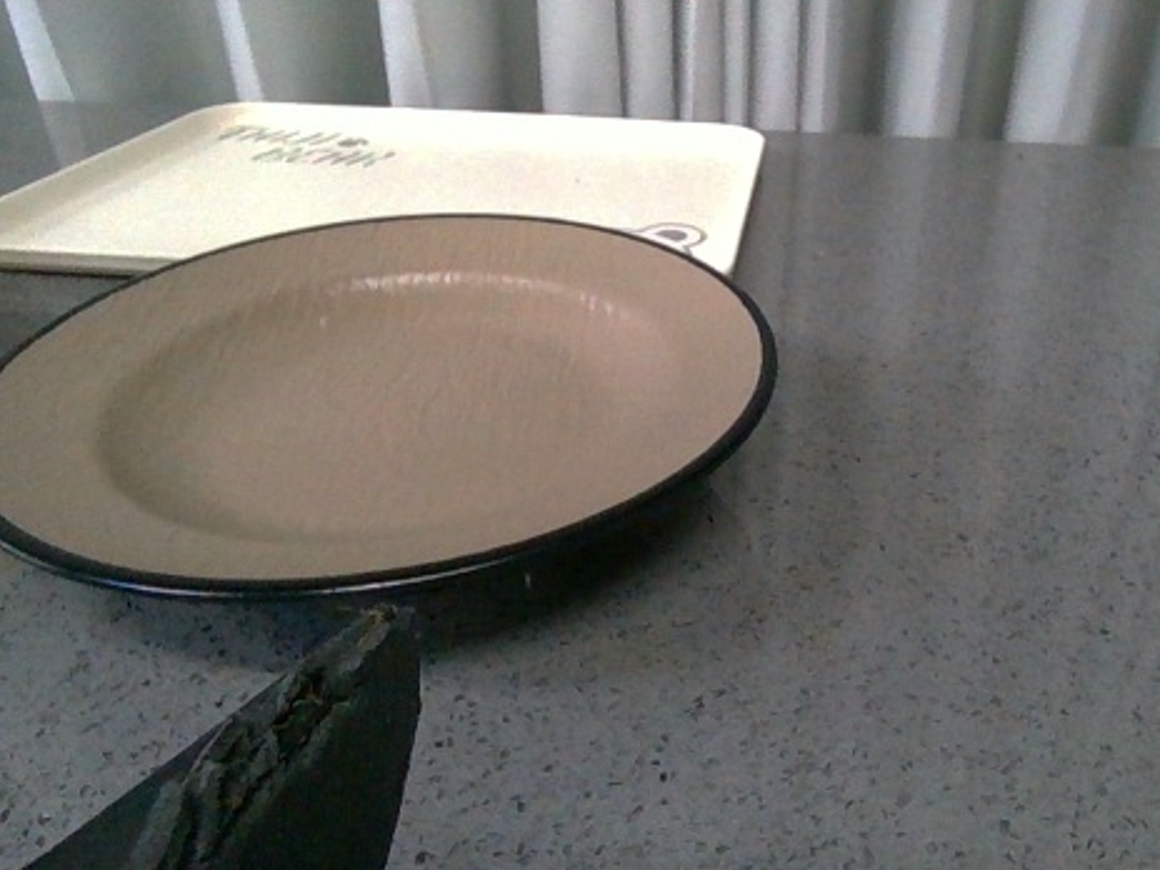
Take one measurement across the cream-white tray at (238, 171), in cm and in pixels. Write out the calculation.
Actual size ≈ 39.8 cm
Opposite edges: (21, 187), (751, 187)
Size in the image = 751 - 21 = 730 px
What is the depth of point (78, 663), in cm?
24.9
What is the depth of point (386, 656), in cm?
9.1
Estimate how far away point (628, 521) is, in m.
0.225
